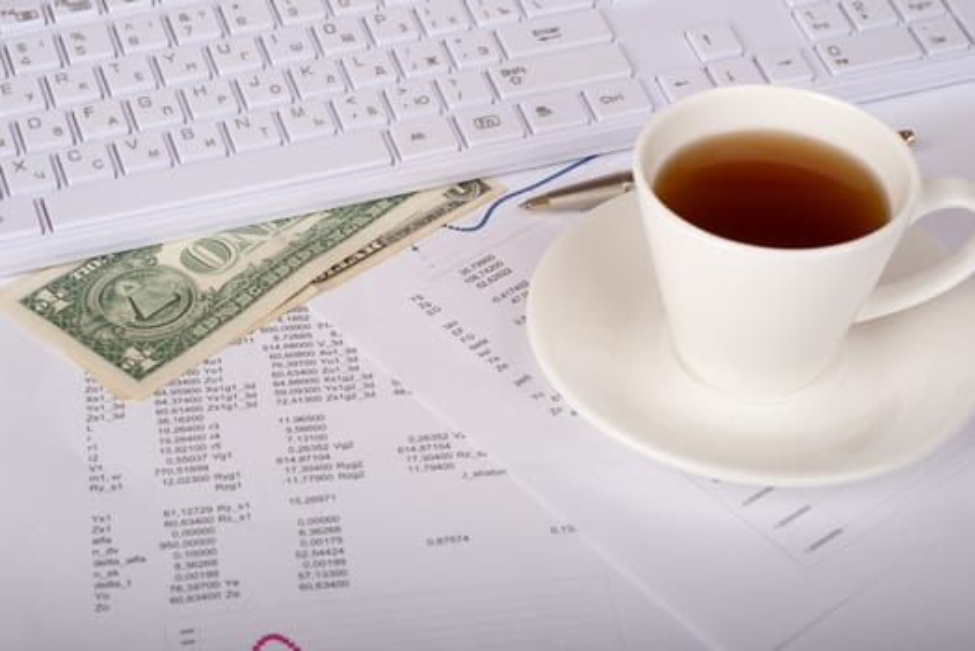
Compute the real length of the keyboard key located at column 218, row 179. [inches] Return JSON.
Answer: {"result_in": 4.3}
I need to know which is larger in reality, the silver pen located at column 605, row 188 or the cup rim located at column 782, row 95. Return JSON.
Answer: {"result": "silver pen"}
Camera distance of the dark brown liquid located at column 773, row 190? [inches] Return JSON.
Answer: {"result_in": 24.6}
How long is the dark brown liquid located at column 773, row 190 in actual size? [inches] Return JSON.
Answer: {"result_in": 2.6}
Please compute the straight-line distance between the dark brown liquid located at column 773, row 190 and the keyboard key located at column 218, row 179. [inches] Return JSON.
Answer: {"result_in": 7.1}
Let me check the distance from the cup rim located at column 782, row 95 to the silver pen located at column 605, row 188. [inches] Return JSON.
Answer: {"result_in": 3.6}
